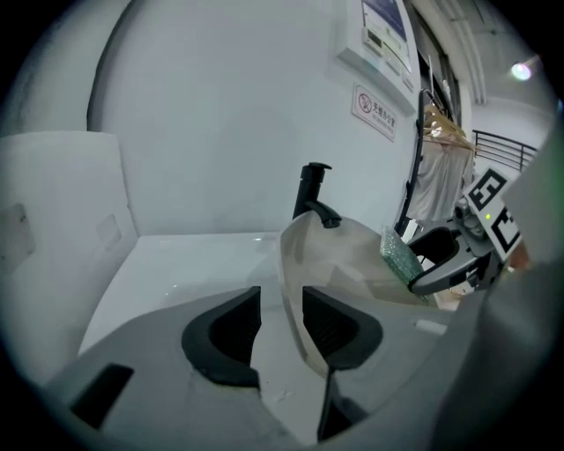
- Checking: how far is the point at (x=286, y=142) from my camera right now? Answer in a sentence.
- The point at (x=286, y=142) has a depth from the camera of 285 millimetres.
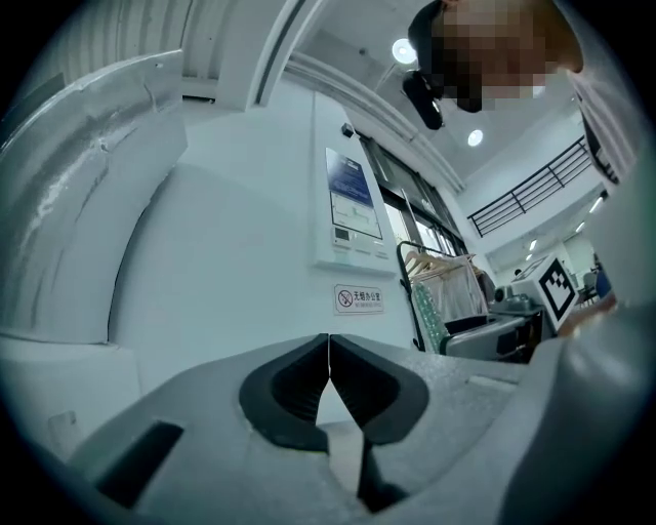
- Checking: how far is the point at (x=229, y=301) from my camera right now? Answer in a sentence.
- The point at (x=229, y=301) has a depth from the camera of 376 millimetres.
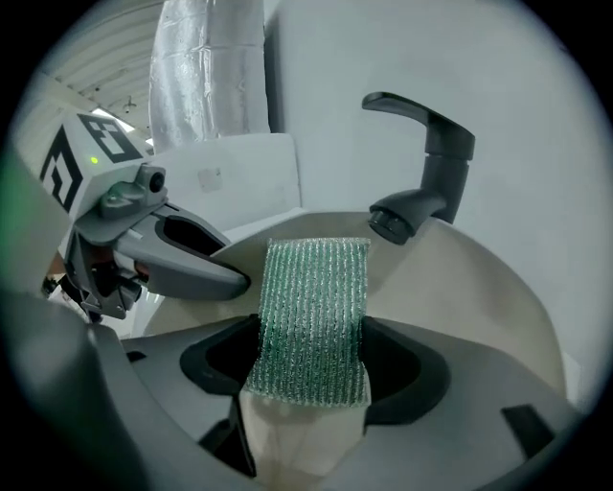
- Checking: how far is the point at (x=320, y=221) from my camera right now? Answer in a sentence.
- The point at (x=320, y=221) has a depth from the camera of 127 millimetres.
